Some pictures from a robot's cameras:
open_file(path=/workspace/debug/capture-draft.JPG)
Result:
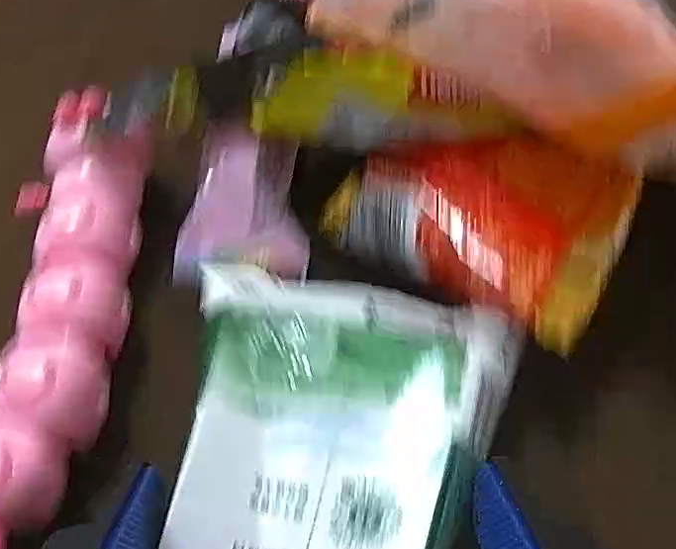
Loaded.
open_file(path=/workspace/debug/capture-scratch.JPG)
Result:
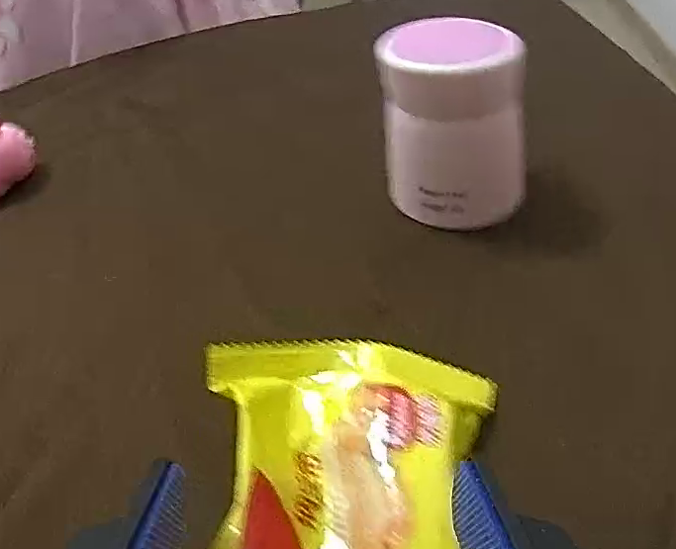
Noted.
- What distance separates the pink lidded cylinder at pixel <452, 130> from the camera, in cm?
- In camera coordinates, the pink lidded cylinder at pixel <452, 130> has a depth of 20.2 centimeters.
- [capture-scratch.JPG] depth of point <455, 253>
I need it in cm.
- The estimated depth of point <455, 253> from the camera is 21.5 centimeters.
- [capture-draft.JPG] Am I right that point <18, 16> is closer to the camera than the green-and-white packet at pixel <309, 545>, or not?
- No.
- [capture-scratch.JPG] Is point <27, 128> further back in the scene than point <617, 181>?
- Yes.
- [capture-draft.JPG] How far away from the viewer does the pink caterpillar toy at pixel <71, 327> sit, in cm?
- The pink caterpillar toy at pixel <71, 327> sits 15.0 centimeters from the camera.
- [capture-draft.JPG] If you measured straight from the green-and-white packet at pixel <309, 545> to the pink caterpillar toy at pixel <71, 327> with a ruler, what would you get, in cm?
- Going straight from the green-and-white packet at pixel <309, 545> to the pink caterpillar toy at pixel <71, 327> covers 9.2 centimeters.
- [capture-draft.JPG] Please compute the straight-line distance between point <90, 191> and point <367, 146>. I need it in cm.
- The distance from point <90, 191> to point <367, 146> is 8.3 centimeters.
